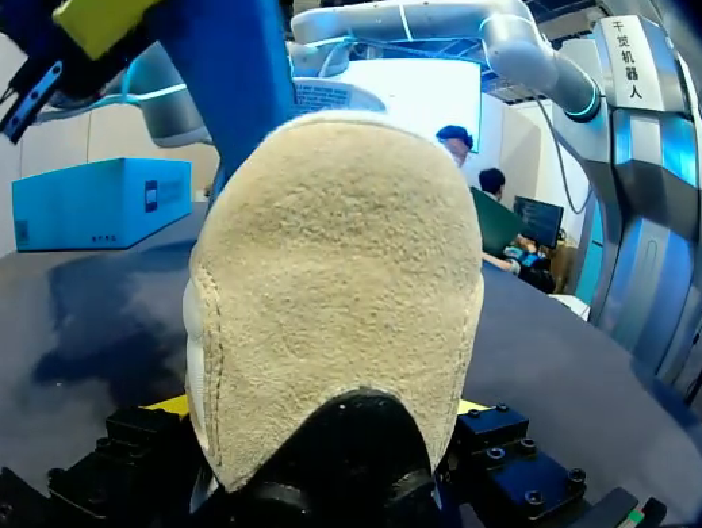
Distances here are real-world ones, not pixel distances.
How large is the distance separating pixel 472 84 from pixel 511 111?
1.075 meters

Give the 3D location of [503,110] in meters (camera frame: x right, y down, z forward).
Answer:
(1.482, -1.463, 2.151)

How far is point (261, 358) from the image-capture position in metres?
0.054

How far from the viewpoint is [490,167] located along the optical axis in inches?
89.41

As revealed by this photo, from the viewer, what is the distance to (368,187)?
0.055 m

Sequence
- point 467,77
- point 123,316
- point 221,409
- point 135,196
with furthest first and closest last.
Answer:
point 467,77 → point 135,196 → point 123,316 → point 221,409

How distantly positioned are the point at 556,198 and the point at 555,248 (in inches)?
31.81

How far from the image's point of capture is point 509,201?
2.428m

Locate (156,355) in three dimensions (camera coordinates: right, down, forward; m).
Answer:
(-0.124, 0.057, 0.145)

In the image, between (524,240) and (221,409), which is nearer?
(221,409)

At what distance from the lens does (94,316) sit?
16.3 cm

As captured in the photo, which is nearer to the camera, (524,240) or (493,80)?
(524,240)

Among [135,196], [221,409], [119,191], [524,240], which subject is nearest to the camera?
[221,409]

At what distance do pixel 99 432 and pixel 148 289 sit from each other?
182mm

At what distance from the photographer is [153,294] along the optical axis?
0.221m

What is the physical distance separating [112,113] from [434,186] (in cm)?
283.7

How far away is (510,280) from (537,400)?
304mm

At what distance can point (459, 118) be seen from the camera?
162.4 cm

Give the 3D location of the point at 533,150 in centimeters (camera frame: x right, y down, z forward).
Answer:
(196.9, -121.9, 242.6)

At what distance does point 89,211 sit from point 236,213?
44.8cm

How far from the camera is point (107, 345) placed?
0.451 ft

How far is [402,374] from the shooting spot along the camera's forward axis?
0.057 m
